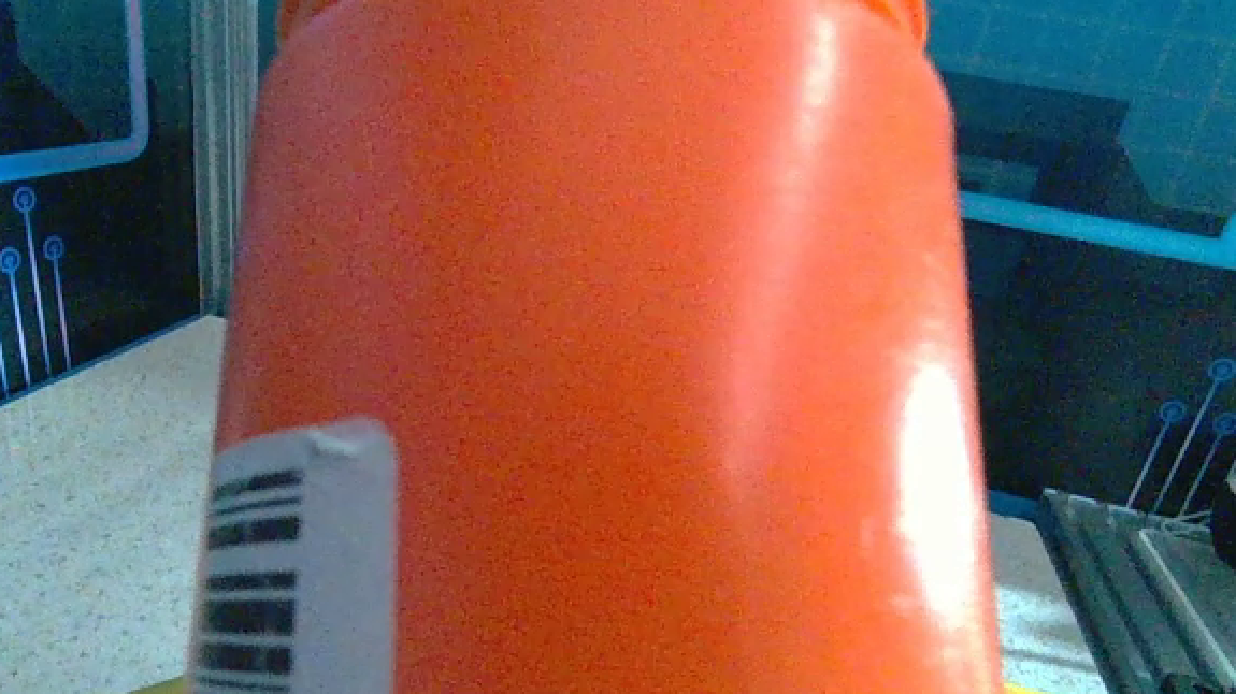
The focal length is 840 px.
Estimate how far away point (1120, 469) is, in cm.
63.7
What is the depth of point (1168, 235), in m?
0.58
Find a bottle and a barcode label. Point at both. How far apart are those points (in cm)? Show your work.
Bottle: pixel (600, 357), depth ≈ 4.7 cm
Barcode label: pixel (289, 658), depth ≈ 4.9 cm
Gap in the image plane ≈ 2.5 cm
Depth gap = 4.9 - 4.7 = 0.2 cm
Distance = sqrt(gap in the image plane^2 + depth gap^2) = sqrt(2.5^2 + 0.2^2) = 2.5 cm
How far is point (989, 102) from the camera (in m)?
0.58
